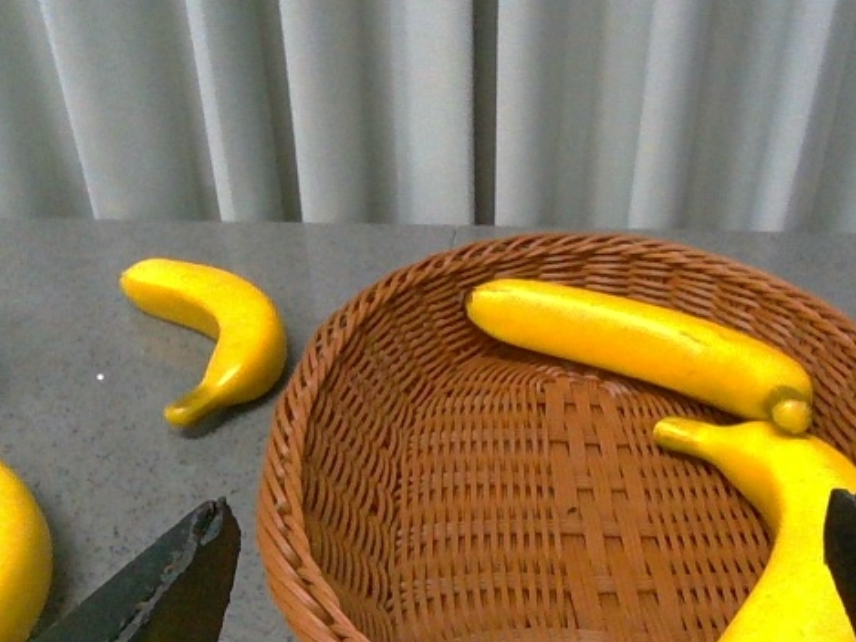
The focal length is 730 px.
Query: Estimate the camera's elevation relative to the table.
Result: 22.7 cm
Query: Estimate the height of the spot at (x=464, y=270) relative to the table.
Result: 6.2 cm
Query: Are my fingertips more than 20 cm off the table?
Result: nope
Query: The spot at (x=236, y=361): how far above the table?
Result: 2.7 cm
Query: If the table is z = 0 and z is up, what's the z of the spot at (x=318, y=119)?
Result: 8.8 cm
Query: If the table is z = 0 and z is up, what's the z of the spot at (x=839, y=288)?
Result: 0.0 cm
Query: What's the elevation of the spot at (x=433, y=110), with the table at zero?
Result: 9.6 cm
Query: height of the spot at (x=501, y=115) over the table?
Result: 9.3 cm
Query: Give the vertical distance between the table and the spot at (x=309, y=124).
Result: 8.4 cm
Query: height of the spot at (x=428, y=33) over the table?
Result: 15.6 cm
